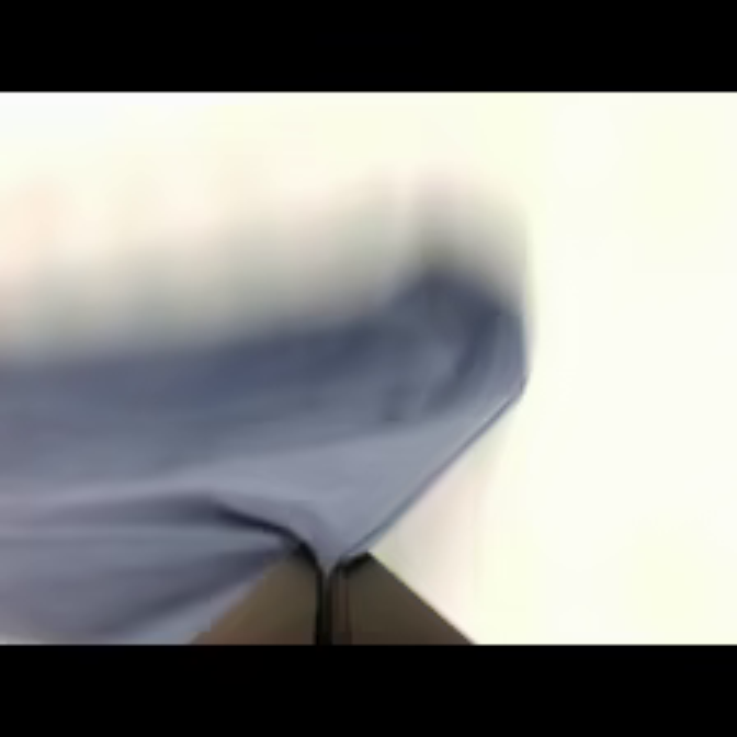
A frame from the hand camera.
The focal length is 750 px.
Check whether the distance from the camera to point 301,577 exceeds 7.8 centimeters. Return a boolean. True
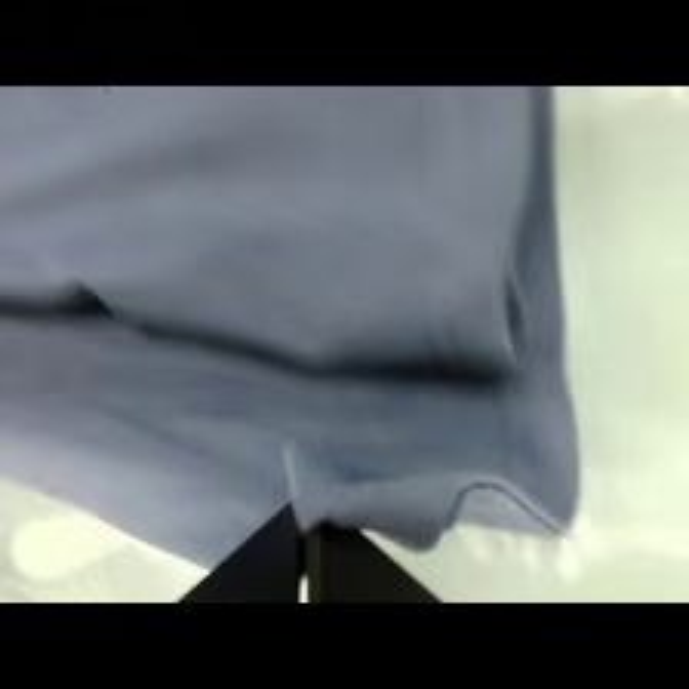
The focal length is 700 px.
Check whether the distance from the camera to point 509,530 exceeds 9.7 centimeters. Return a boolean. True
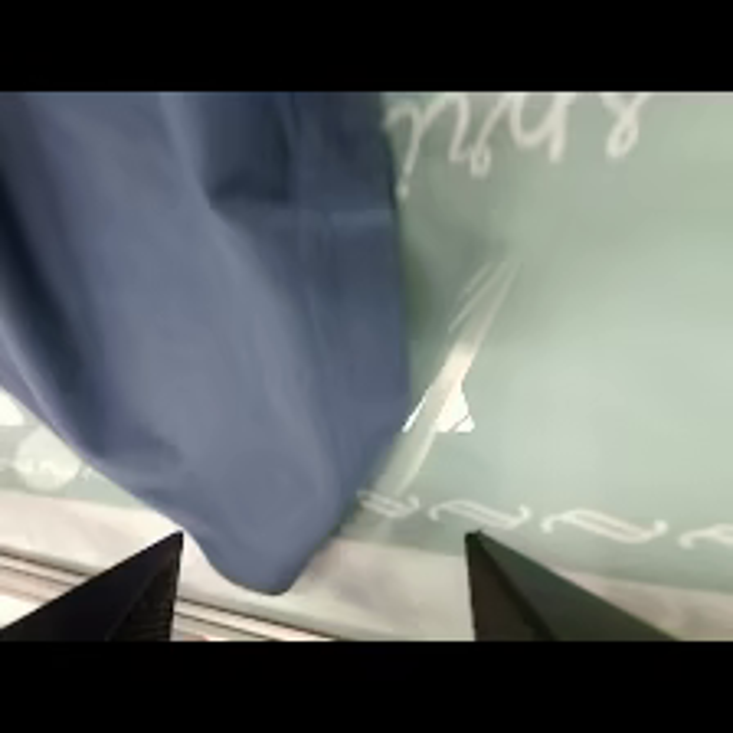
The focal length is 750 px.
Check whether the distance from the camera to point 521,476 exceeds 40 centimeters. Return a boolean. False
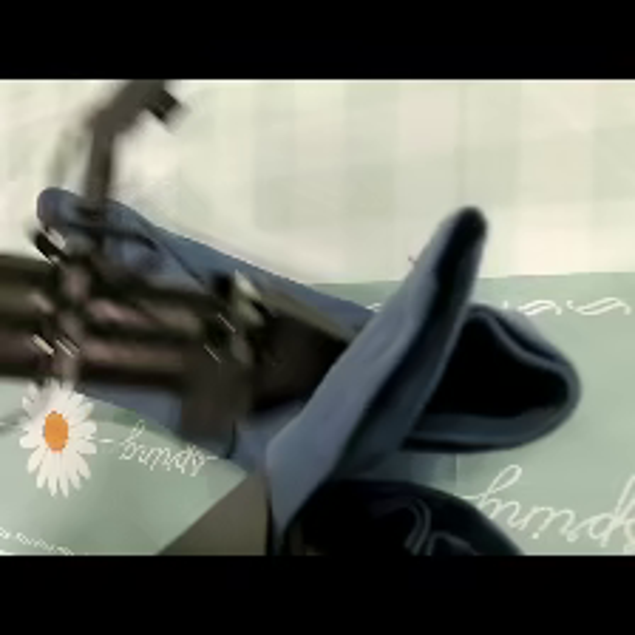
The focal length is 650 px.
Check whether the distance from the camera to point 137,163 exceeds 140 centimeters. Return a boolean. False
